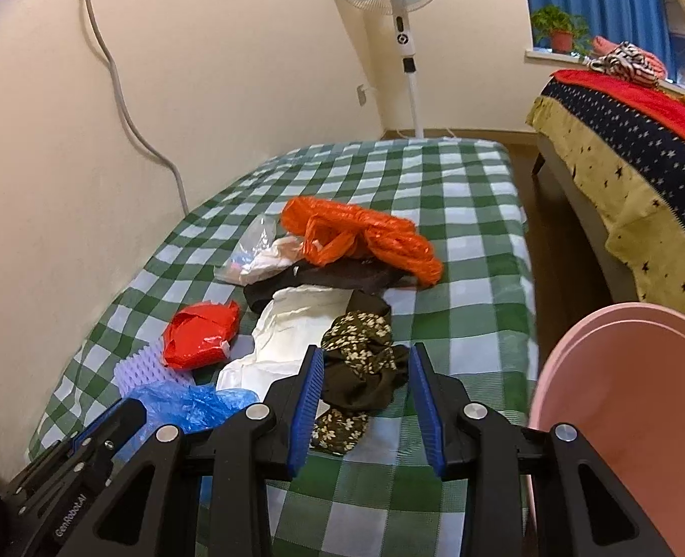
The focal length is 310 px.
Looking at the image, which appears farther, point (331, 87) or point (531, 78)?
point (531, 78)

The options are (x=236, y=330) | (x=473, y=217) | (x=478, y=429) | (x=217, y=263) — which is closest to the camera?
(x=478, y=429)

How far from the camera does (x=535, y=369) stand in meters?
0.171

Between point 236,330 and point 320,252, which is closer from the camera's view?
point 320,252

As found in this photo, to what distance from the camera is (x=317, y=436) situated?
6.34 inches

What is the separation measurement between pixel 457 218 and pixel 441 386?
0.825ft

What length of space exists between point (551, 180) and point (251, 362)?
1275 millimetres

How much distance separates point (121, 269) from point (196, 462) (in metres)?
0.404

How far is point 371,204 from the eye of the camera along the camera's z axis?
36.5 cm

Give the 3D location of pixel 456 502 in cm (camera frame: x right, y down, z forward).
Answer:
(5.5, 11.3, 11.7)

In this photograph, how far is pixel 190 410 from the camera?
159 millimetres

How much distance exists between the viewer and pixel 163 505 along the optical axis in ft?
0.143

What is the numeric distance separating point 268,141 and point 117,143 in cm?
37.8

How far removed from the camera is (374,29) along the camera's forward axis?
1.106 metres

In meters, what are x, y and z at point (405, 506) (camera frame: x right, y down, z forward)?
(0.030, 0.118, 0.125)

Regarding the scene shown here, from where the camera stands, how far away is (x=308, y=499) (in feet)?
0.461

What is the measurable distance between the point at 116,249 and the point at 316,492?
1.290ft

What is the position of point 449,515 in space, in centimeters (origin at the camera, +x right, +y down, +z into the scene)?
(5.1, 11.9, 11.3)

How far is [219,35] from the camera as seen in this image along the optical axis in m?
0.427

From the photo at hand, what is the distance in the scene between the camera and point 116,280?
0.347 meters

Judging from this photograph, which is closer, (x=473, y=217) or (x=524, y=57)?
(x=473, y=217)

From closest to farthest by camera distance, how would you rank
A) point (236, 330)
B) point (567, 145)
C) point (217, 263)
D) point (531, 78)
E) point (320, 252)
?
1. point (320, 252)
2. point (236, 330)
3. point (217, 263)
4. point (567, 145)
5. point (531, 78)

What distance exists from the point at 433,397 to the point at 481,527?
0.044m
